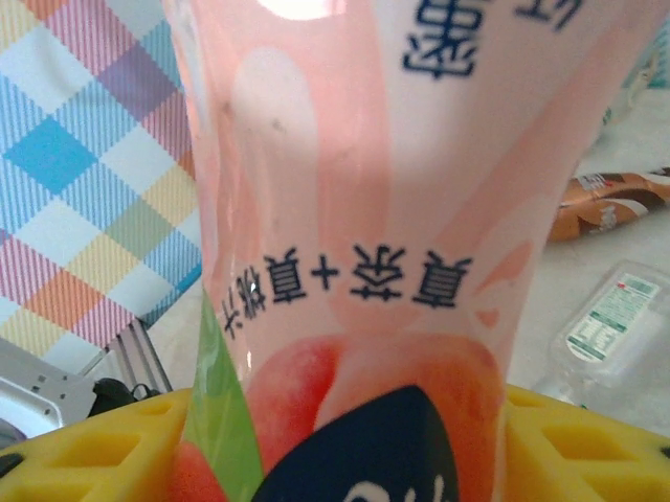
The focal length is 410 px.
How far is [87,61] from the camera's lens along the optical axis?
61.1cm

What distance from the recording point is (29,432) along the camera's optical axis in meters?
0.41

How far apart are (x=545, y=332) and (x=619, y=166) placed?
22.4cm

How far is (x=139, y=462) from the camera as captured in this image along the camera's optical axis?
0.06 metres

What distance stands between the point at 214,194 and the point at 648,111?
608 millimetres

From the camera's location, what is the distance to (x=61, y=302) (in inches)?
27.82

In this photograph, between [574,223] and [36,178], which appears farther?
[36,178]

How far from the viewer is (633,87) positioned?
50.1 cm

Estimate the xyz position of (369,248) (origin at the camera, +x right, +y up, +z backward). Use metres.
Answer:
(0.005, 0.001, -0.052)

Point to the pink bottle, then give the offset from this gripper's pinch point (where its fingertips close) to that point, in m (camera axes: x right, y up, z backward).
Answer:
[356, 263], offset (0.002, 0.034, 0.041)

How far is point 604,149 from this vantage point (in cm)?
48.7

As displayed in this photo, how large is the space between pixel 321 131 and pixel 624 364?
337 mm

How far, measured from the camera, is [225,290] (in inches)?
2.36

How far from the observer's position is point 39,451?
63 millimetres

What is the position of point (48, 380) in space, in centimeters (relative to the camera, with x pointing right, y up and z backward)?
(-27.9, -12.7, -40.4)

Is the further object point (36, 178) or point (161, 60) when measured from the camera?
point (161, 60)

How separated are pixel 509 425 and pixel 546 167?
4.5 centimetres
